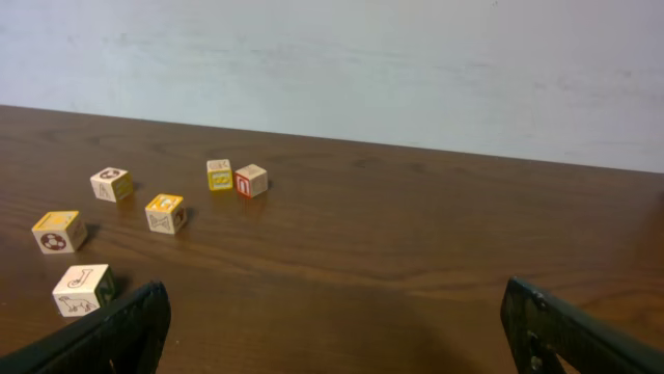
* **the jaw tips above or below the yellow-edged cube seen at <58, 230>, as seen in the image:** below
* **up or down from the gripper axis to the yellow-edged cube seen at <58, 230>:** down
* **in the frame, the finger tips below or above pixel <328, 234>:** below
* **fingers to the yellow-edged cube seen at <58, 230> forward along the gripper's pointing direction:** 20 centimeters
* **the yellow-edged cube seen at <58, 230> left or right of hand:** left
